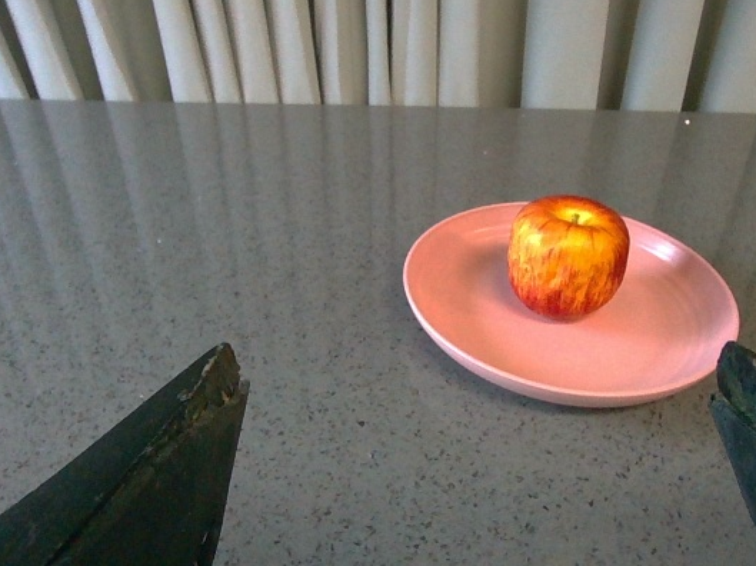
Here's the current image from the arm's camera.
Gripper needs to face the plate at 632,359. What's the shift across and up/down (inches)? Return JSON. Count right and up as positive. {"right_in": 4.4, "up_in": -5.9}
How far is it from the fingertips to the apple at 568,255 (inches)? Return JSON. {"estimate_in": 8.6}
Along the approach axis, how far is the plate at 632,359 ahead of the jaws (inches)? Return JSON. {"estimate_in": 6.3}
